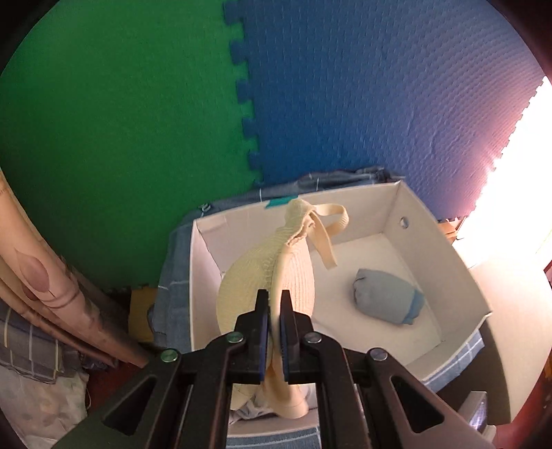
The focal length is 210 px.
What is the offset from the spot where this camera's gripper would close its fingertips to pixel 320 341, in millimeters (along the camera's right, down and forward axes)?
(19, 7, -55)

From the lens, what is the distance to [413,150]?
1.399ft

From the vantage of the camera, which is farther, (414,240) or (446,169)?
(446,169)

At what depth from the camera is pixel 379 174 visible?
0.43 m

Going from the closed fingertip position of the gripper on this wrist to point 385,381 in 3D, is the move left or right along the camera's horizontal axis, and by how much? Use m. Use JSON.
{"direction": "right", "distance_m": 0.037}

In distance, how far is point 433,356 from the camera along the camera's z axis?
17.8 cm

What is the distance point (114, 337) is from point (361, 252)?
1.763 ft

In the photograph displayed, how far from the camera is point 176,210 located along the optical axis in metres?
0.44

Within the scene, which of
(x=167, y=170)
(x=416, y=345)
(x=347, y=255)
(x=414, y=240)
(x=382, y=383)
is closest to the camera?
(x=382, y=383)

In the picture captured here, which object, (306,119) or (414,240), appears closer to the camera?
(414,240)

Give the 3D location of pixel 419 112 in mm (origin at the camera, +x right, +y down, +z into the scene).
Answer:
(339, -287, 337)

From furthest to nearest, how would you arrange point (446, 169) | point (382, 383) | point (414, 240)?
point (446, 169)
point (414, 240)
point (382, 383)

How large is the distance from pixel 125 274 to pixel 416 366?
0.73 metres

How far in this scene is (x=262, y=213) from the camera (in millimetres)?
251

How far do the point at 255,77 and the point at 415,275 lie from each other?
0.40 metres

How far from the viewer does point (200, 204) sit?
1.480ft

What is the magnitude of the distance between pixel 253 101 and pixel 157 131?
180 mm

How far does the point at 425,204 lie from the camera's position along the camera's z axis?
1.950ft

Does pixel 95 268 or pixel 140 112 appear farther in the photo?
pixel 95 268

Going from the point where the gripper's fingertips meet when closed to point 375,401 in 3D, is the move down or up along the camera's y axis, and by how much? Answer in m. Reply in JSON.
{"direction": "down", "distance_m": 0.019}

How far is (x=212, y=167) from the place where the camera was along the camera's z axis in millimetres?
394

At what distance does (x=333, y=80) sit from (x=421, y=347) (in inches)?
17.39

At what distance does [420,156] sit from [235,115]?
1.571 feet

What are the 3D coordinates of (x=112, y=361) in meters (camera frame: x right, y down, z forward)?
(-0.628, 0.486, 0.546)

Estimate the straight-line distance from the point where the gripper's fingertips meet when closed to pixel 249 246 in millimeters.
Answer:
154

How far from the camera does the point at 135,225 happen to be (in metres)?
0.44

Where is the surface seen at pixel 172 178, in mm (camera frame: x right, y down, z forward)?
(-203, -120, 386)
